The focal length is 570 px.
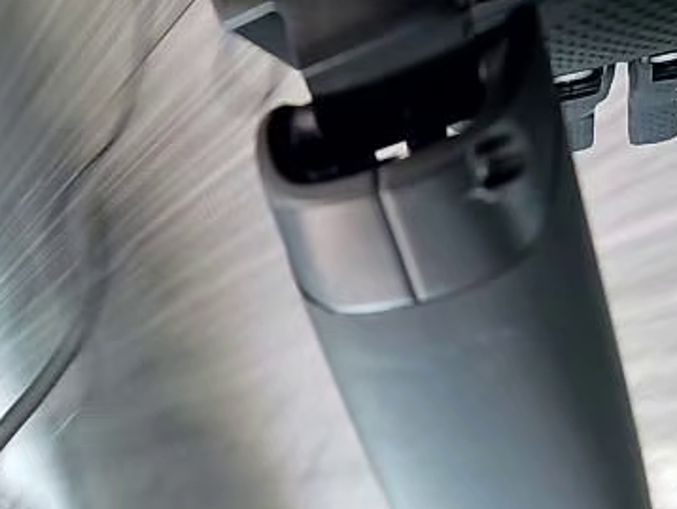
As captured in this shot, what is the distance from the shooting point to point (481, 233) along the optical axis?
44mm

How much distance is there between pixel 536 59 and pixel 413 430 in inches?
1.34

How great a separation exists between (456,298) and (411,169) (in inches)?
0.43

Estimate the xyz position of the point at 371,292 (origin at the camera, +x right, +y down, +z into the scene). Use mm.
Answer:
(3, 3, 48)

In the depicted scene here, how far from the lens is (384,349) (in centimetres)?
5.0

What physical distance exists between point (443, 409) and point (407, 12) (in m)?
0.033

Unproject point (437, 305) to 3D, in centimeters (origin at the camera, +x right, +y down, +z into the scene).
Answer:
(0.8, 0.4, 4.7)

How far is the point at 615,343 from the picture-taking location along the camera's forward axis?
0.173ft

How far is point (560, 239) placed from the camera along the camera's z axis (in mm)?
46

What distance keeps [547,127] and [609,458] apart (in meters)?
0.031

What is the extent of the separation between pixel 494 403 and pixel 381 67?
0.030 meters

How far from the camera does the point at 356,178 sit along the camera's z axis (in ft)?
0.151

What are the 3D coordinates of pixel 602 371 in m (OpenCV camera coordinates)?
(0.024, 0.011, 0.050)

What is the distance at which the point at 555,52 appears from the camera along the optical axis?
2.66 inches

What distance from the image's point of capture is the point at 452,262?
0.045 metres

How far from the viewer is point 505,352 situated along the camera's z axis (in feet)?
0.154

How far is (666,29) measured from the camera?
6.5cm
